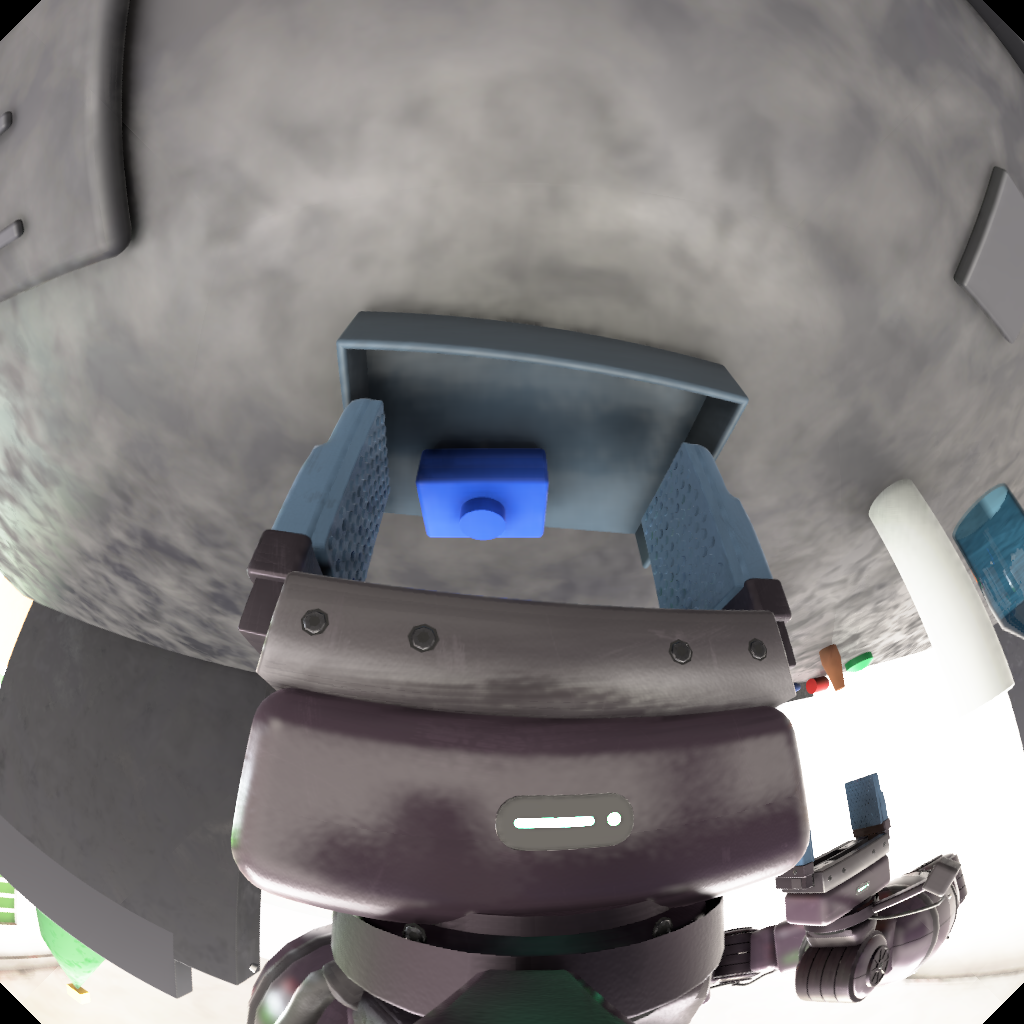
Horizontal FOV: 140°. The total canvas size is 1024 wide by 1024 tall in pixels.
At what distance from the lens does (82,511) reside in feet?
0.573

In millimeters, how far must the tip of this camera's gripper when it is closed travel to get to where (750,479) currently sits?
106

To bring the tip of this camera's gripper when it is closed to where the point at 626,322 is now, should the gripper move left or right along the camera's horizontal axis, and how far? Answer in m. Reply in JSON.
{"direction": "right", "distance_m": 0.029}

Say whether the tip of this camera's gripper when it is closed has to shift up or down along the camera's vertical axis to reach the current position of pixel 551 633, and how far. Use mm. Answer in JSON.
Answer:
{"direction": "down", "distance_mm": 34}

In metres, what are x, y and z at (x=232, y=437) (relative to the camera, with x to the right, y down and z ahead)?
(-0.114, -0.031, 0.144)

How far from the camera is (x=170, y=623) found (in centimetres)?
29.3

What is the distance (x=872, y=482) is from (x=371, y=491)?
238 millimetres

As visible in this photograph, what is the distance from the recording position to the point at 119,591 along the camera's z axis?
0.835 feet

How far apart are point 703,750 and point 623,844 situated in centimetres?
2.0

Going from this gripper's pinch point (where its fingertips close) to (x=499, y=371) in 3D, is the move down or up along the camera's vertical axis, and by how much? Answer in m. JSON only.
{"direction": "up", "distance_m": 0.029}

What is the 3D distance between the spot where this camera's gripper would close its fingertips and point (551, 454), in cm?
2.4

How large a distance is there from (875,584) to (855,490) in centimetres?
16.2

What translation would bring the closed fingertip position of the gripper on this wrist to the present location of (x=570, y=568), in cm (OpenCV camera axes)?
(2.5, 4.4, 8.3)

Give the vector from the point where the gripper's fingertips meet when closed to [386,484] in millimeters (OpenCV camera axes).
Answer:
(-46, 6, 1)

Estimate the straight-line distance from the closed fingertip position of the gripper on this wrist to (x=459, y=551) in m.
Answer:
0.084

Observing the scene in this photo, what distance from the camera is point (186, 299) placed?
9.8 cm

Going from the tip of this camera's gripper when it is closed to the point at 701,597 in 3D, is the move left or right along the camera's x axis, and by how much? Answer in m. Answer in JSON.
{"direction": "right", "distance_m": 0.044}

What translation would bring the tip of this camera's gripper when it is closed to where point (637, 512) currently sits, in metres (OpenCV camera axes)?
(0.049, 0.015, 0.046)

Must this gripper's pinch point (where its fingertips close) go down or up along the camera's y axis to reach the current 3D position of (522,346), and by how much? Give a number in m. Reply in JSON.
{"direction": "up", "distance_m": 0.029}

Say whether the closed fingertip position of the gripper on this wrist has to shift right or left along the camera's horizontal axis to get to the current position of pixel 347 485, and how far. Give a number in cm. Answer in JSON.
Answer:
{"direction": "left", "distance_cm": 4.3}
